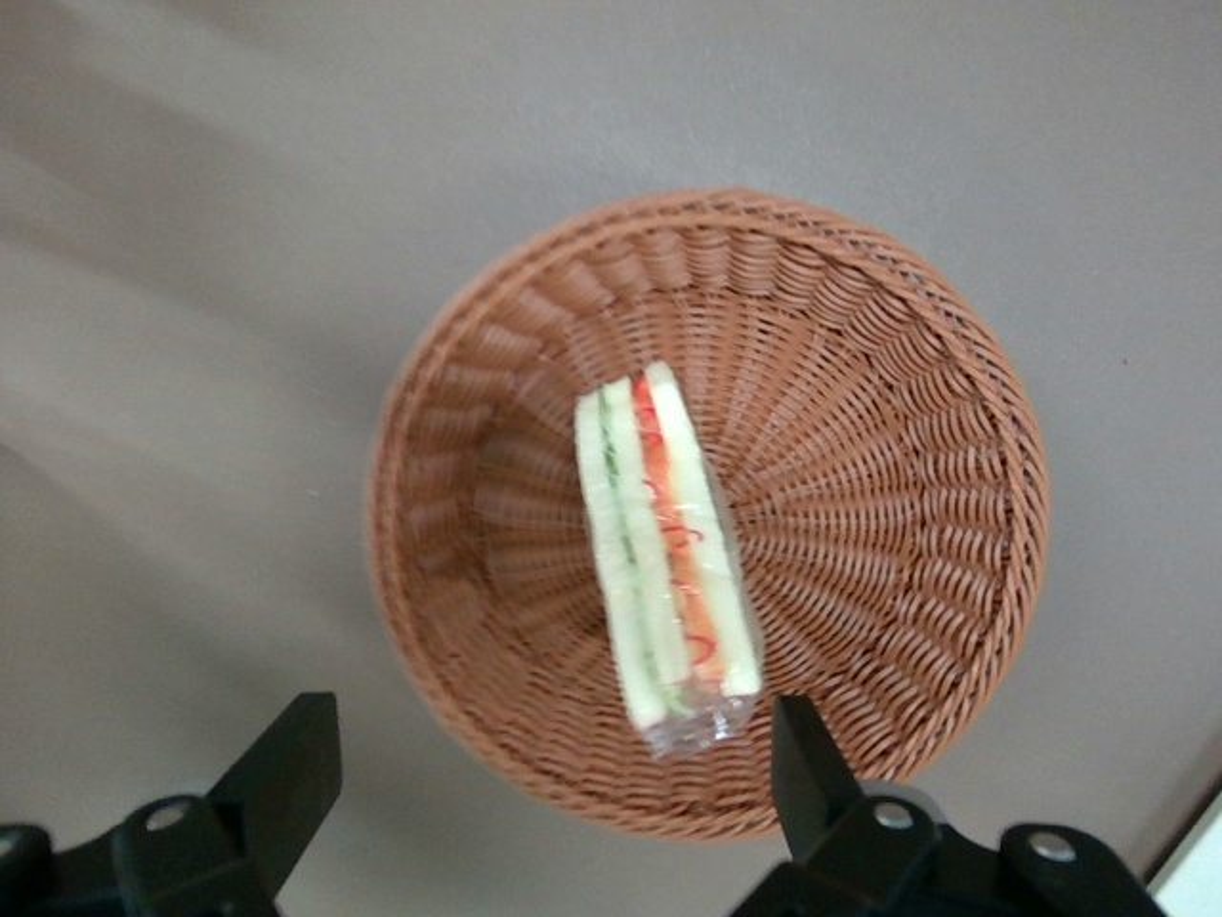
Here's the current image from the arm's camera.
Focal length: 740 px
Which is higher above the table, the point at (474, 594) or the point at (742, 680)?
point at (742, 680)
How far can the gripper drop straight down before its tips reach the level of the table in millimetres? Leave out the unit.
213
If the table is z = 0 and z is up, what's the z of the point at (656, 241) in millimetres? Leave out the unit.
45
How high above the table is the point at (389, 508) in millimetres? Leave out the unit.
53
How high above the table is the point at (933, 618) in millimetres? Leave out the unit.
32
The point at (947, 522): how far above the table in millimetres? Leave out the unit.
26
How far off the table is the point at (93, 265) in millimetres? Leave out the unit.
0
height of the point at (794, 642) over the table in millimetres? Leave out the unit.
15
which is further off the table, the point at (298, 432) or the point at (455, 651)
point at (455, 651)
